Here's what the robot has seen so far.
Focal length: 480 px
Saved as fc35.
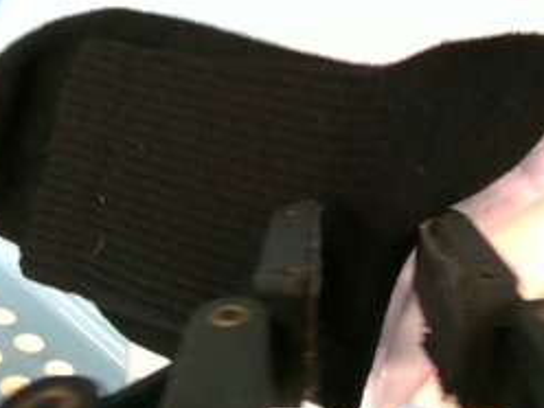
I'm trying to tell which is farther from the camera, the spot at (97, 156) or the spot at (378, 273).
the spot at (97, 156)

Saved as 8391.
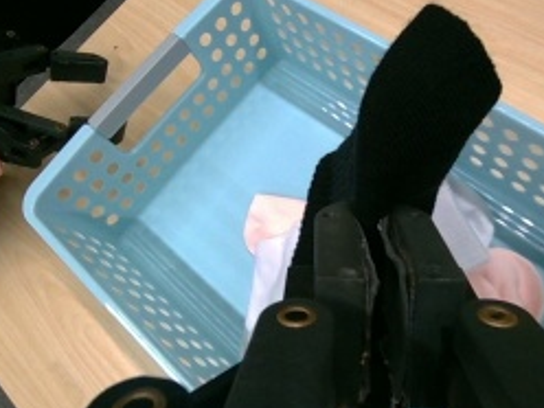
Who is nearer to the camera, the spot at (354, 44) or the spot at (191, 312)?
the spot at (354, 44)

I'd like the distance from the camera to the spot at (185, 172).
roughly 369 mm

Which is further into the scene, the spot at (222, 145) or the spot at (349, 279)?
the spot at (222, 145)

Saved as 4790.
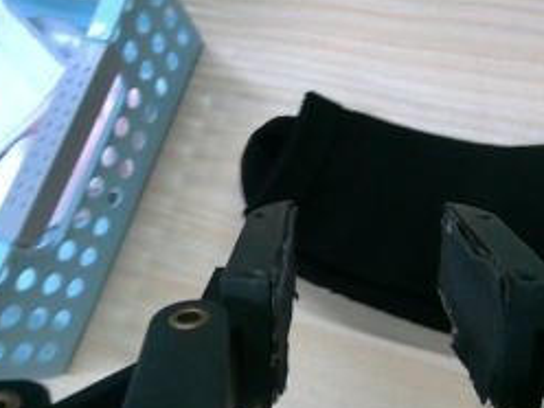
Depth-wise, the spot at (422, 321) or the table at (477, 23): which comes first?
the spot at (422, 321)

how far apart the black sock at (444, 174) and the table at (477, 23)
roughly 85 mm

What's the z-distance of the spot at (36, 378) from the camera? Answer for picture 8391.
roughly 351 mm

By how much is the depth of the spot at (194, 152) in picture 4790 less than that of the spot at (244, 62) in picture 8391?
96 mm

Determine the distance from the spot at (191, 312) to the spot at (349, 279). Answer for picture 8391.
roughly 266 mm

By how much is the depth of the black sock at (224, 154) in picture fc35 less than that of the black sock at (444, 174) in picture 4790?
107 mm

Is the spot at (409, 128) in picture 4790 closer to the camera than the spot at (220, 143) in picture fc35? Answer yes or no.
no

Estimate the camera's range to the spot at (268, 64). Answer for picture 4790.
roughly 261 mm

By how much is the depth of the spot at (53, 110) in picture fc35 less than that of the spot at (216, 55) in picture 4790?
130 mm

